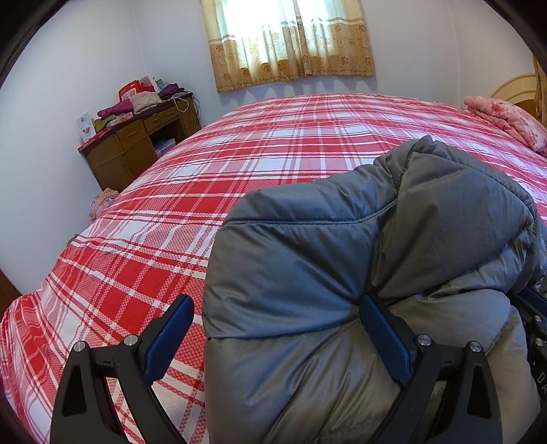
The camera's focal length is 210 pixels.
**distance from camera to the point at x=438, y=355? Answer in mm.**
Its depth is about 53 mm.

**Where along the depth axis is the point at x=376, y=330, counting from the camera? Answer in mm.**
Close to 87 mm.

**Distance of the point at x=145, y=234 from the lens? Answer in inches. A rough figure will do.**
10 in, roughly.

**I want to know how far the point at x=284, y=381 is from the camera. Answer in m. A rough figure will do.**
I'd estimate 0.08 m.

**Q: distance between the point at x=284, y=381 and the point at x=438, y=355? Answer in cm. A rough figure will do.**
Estimated: 7 cm.

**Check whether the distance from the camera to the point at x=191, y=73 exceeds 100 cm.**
yes

